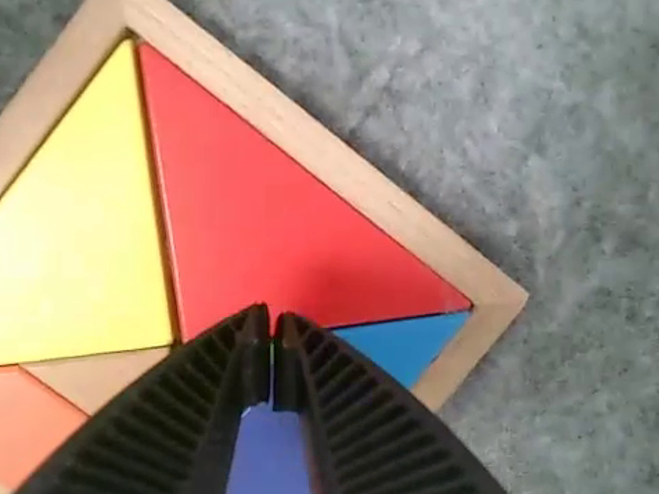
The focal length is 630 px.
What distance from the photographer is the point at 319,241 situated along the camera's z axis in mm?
149

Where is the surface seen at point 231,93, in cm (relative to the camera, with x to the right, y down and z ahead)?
(-2.2, -3.5, 14.1)

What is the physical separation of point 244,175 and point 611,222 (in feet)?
0.309

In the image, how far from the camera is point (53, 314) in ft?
0.475

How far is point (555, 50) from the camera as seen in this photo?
156 millimetres

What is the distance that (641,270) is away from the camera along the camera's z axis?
6.62 inches

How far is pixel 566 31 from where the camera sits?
0.509ft

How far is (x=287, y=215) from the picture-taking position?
147 millimetres

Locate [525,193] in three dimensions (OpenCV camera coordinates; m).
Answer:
(0.049, -0.014, 0.161)

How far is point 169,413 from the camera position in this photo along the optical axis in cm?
9.8

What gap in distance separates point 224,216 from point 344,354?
5.0 centimetres

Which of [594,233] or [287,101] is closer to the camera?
[287,101]

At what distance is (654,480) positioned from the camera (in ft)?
0.591

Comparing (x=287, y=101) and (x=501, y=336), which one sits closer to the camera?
(x=287, y=101)

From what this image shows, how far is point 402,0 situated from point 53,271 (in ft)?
0.341

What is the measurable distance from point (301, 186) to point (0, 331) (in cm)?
7.8

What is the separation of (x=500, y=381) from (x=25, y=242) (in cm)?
12.3

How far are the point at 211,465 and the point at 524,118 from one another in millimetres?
111

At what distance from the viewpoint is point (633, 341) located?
172mm

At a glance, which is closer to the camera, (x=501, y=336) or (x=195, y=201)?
(x=195, y=201)

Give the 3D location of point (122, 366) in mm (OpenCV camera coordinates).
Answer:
(-49, 28, 149)
